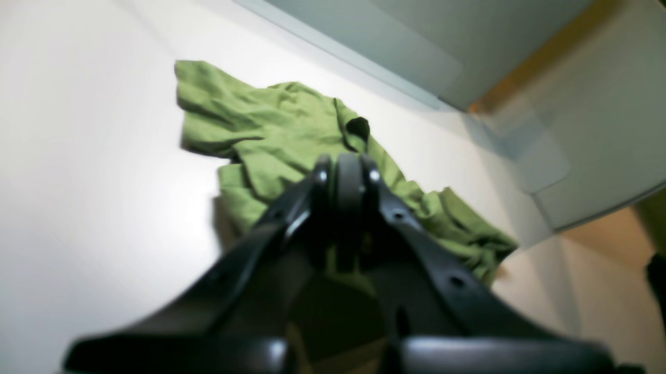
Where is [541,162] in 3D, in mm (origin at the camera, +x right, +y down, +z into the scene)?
(507, -68, 701)

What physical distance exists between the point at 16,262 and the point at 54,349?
68mm

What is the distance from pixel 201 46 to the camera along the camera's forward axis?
0.405 m

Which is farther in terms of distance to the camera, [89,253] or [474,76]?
[474,76]

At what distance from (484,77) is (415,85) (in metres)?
0.163

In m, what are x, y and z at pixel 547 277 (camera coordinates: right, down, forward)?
(0.388, 0.164, 0.522)

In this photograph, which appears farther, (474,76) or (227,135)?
(474,76)

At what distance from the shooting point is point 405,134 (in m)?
0.538

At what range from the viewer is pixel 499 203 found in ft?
1.895

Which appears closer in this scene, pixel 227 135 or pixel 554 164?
pixel 227 135

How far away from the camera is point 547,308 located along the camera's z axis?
1.551ft

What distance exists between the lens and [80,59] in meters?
0.302

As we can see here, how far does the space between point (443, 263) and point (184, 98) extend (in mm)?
352

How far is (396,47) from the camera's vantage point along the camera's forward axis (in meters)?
0.626

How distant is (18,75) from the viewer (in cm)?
26.3

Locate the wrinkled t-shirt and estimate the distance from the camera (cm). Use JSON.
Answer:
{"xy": [260, 124], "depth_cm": 36.0}

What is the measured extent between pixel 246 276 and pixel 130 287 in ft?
0.708

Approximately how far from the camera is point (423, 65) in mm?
658
